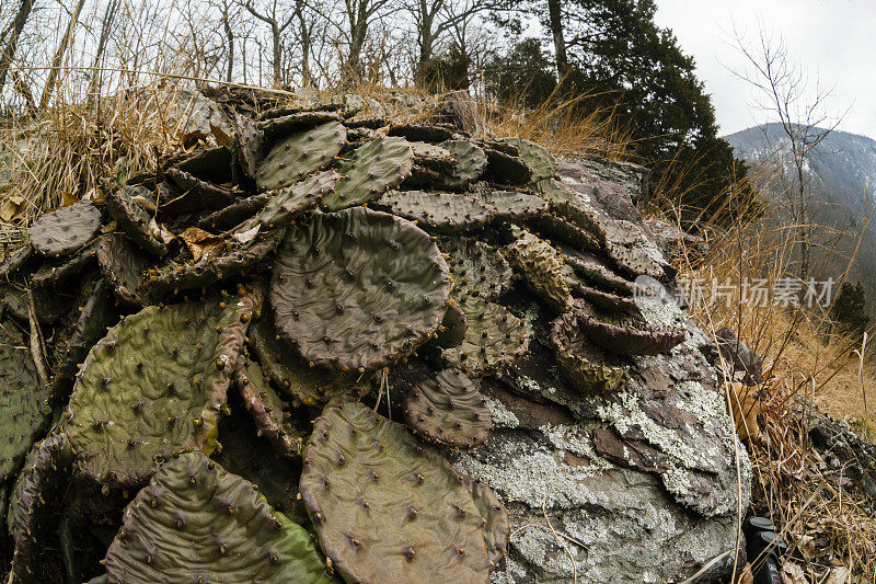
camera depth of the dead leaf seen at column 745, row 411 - 70.8 centimetres
